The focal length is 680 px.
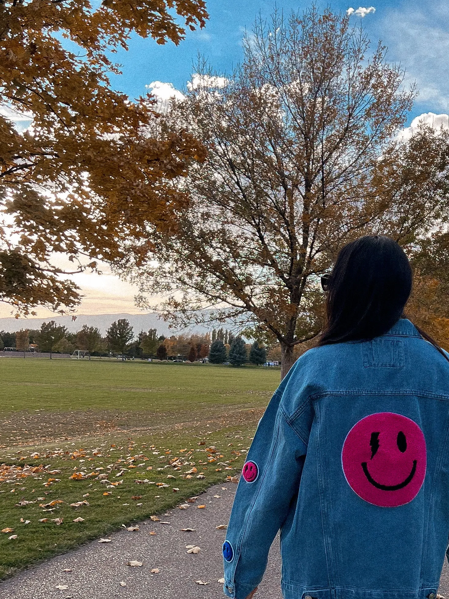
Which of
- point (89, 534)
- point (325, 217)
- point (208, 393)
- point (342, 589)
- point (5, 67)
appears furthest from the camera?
point (208, 393)

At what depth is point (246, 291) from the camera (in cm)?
1773

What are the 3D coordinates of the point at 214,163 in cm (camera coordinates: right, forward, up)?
(-19, 1732, 325)

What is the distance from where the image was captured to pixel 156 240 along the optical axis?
16.3 meters

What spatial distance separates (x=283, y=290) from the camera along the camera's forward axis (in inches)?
692

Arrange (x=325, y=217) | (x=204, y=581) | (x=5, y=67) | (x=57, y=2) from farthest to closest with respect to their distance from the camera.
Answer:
(x=325, y=217) → (x=57, y=2) → (x=5, y=67) → (x=204, y=581)

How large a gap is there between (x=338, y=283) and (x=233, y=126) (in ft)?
51.5

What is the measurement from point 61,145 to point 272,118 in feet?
30.3

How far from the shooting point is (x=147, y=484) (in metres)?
8.95

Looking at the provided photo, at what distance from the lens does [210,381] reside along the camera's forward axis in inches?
2018

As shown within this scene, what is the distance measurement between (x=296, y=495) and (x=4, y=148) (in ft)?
24.5

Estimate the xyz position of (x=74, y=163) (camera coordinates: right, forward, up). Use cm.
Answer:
(-181, 886, 162)

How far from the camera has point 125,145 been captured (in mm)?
9053

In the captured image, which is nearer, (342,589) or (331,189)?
(342,589)

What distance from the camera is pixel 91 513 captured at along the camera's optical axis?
7308 millimetres

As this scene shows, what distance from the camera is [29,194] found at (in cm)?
1003

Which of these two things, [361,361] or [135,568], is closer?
[361,361]

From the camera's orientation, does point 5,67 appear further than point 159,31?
No

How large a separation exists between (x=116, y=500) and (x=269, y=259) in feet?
33.6

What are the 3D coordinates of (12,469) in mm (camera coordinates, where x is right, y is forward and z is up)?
(-3220, 10439, -2613)

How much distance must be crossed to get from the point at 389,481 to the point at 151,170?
7.67 m

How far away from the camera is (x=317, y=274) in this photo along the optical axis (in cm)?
1520

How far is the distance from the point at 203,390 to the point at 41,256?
98.4ft
